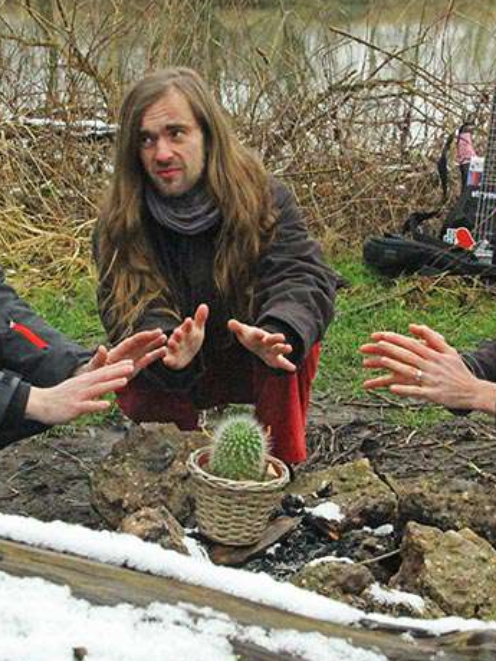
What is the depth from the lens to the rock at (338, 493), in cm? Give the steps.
Edges: (288, 500), (383, 479)
True span parallel to the image plane ≈ 30.6 cm
Span in pixels = √((383 − 288)² + (500 − 479)²) = 97 px
Focal length ≈ 1160 px
Distance from the camera = focal length × true span / span in pixels = 1160 × 30.6 / 97 = 365.9 cm
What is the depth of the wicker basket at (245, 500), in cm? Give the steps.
Edges: (190, 480), (290, 480)
True span parallel to the image plane ≈ 28.7 cm
Span in pixels = 290 − 190 = 100 px
Distance from the camera = focal length × true span / span in pixels = 1160 × 28.7 / 100 = 332.9 cm
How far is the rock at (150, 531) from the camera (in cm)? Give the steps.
Edges: (118, 524), (188, 550)
True span parallel to the image plane ≈ 20.1 cm
Span in pixels = √((188 − 118)² + (550 − 524)²) = 75 px
Distance from the camera = focal length × true span / span in pixels = 1160 × 20.1 / 75 = 310.9 cm
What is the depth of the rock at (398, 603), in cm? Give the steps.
Edges: (362, 598), (443, 611)
True span parallel to the image plane ≈ 20.5 cm
Span in pixels = √((443 − 362)² + (611 − 598)²) = 82 px
Distance from the camera = focal length × true span / span in pixels = 1160 × 20.5 / 82 = 290.0 cm
